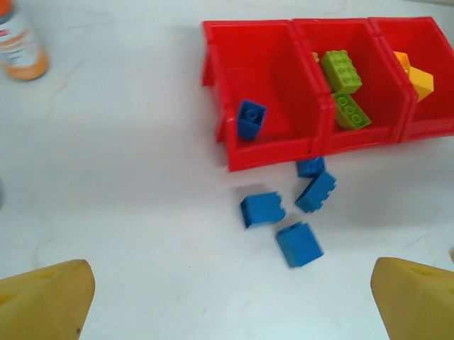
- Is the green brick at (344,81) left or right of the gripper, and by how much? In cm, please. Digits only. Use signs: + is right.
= 16.0
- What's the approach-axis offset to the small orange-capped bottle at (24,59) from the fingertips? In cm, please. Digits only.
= 27.4
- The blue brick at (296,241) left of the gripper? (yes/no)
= no
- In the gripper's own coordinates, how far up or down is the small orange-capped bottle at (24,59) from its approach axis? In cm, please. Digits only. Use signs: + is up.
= 4.8
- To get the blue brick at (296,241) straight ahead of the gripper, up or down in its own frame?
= down
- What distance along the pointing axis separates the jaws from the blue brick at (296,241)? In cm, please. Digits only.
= 17.0
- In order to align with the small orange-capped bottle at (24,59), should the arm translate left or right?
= left
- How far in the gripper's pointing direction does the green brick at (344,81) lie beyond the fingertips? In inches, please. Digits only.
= 13.2
